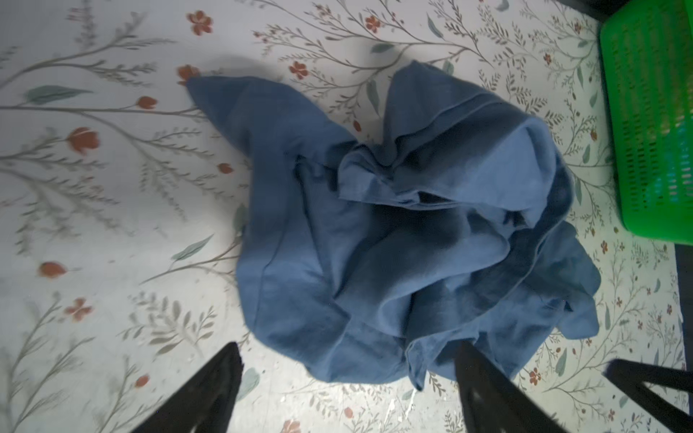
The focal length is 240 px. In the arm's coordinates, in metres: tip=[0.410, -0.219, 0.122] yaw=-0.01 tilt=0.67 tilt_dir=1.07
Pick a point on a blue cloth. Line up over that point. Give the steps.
Blue cloth: pixel (412, 247)
Going straight down, the gripper lands at: (300, 304)
Gap right in the picture ≈ 0.064 m
Gap up in the picture ≈ 0.039 m
Picture right, in the arm's axes = (cos(yaw), sin(yaw)) = (cos(-0.01), sin(-0.01)) = (1.000, -0.010)
Picture up, in the arm's axes = (-sin(yaw), cos(yaw)) = (0.010, 1.000)
Move = gap right × picture right + gap up × picture up = 0.064 × (1.000, -0.010) + 0.039 × (0.010, 1.000) = (0.064, 0.038) m
Target = tip + move = (0.410, -0.219) + (0.064, 0.038) = (0.474, -0.181) m
Length of the move = √(0.064² + 0.038²) = 0.074 m
Lined up before moving (within 0.02 m)? 0.074 ≥ 0.02, so no
